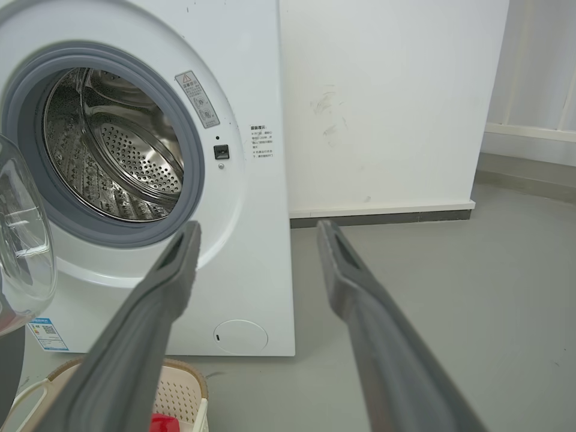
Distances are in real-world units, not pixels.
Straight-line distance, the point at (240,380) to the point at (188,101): 56.0 cm.
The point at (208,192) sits 47.8 cm from the camera.
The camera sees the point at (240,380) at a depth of 62.4 cm.
